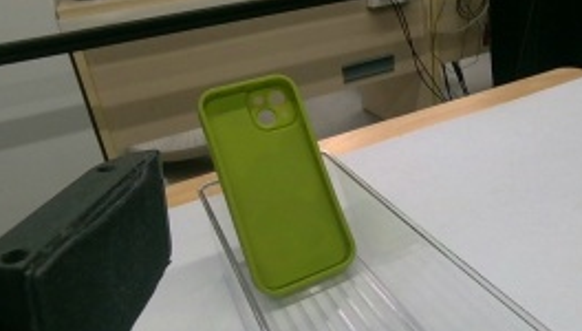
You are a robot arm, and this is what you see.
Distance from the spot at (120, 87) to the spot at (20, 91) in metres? 0.24 metres
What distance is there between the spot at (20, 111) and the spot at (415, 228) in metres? 1.32 metres
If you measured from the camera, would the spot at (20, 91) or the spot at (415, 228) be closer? the spot at (415, 228)
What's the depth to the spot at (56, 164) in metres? 1.40 metres
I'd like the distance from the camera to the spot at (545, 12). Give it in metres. 1.38 metres
